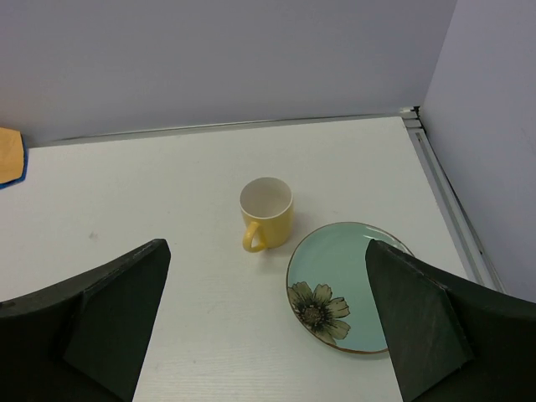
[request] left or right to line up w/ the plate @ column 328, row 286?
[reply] Right.
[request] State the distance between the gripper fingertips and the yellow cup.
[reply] 0.374 m.
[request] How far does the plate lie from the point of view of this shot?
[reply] 0.483 m.
